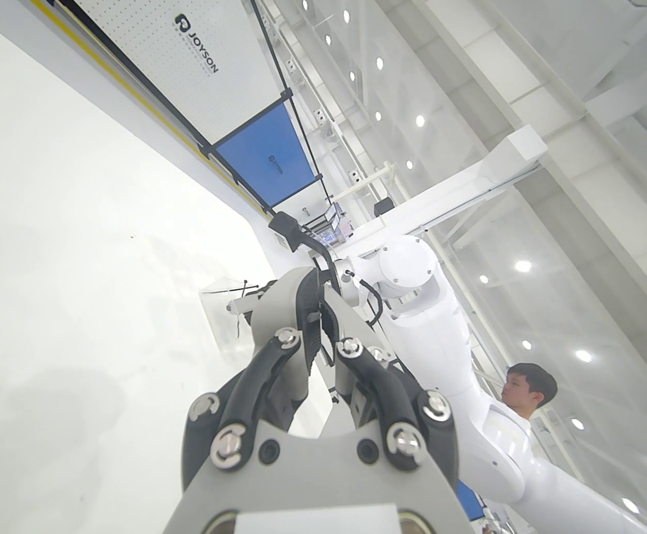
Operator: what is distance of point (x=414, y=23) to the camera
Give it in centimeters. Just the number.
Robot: 319
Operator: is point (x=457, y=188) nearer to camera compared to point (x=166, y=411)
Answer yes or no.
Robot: no
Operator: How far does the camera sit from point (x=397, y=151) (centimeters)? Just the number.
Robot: 459
